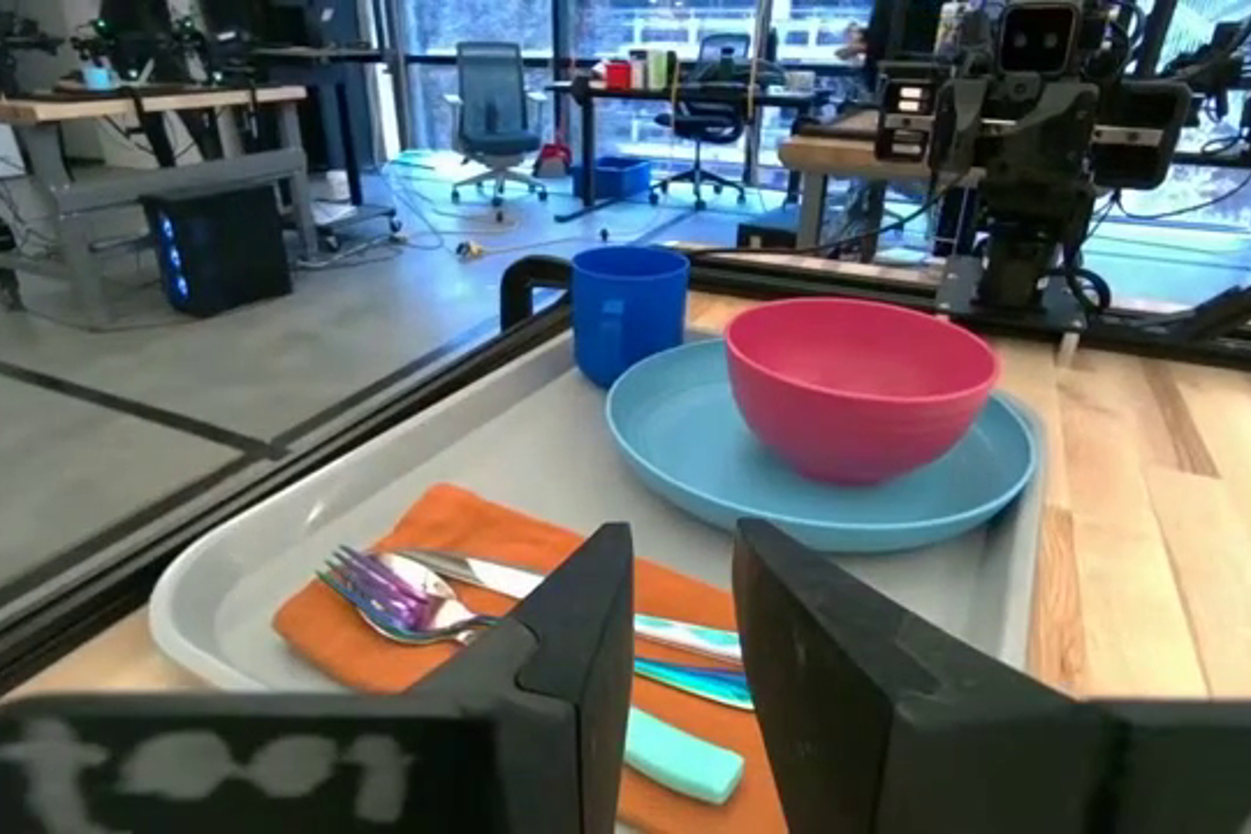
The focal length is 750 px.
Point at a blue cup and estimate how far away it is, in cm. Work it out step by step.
Pixel: (624, 297)
Endpoints: (573, 316), (684, 316)
Apparent size = 684 - 573 = 111 px
Physical size ≈ 8.0 cm
Depth = focal length × physical size / apparent size = 750 × 8.0 / 111 = 54.1 cm
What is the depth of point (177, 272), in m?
3.374
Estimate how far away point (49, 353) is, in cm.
304.0
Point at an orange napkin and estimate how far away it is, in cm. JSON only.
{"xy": [459, 522], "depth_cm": 38.2}
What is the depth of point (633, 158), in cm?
499.8
